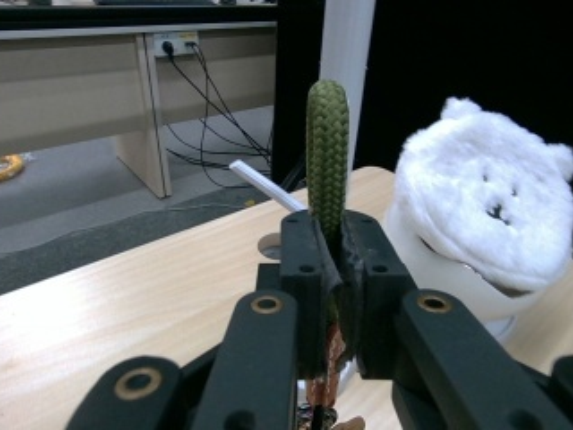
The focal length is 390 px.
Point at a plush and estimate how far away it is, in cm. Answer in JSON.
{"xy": [484, 197], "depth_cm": 27.9}
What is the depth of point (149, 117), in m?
1.498
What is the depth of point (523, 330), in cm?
33.5
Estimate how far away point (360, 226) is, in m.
0.102
